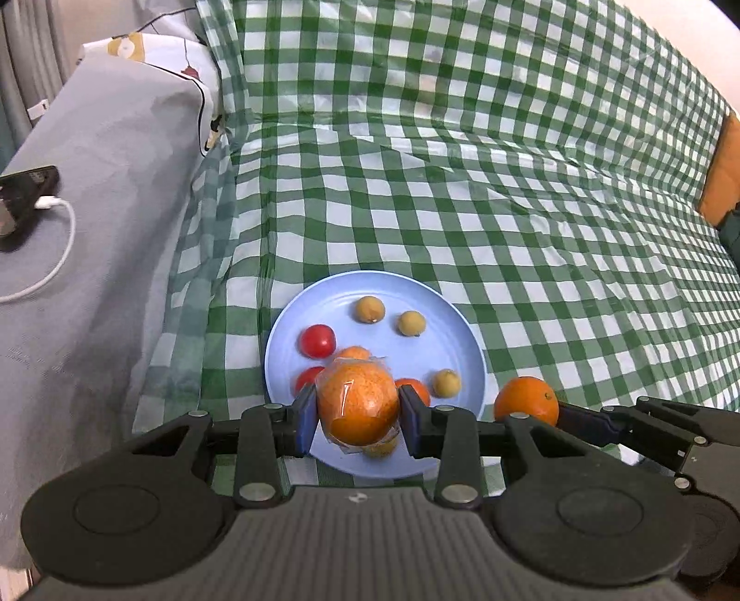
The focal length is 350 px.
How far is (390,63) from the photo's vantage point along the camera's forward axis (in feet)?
1.54

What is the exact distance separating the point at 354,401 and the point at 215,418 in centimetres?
19.2

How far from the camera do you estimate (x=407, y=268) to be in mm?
384

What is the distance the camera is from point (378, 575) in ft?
0.13

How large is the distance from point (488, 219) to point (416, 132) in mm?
216

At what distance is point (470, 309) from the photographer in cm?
36.3

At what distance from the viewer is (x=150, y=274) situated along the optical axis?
0.30 metres

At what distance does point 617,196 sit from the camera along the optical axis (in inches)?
22.39

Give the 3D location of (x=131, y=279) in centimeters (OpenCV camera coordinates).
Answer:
(-20.2, -2.5, 25.4)

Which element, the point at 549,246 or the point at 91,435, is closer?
the point at 91,435

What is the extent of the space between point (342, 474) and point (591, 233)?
534mm

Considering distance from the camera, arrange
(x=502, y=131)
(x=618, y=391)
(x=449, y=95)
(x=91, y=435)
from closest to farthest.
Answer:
1. (x=91, y=435)
2. (x=618, y=391)
3. (x=449, y=95)
4. (x=502, y=131)

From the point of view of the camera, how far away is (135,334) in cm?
26.3

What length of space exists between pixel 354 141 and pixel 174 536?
20.76 inches

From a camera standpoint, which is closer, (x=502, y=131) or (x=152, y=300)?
(x=152, y=300)

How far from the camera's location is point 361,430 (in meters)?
0.12

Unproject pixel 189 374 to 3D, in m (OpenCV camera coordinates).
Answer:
(-0.138, 0.054, 0.250)

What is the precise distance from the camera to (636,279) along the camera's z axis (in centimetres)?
45.0

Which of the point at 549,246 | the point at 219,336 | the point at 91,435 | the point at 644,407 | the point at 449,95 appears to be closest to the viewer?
the point at 644,407

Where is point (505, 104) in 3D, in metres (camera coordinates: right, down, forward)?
(0.281, -0.395, 0.539)

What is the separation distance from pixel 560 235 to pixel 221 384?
49.8 centimetres

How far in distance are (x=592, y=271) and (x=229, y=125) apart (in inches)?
23.46

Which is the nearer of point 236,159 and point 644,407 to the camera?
point 644,407
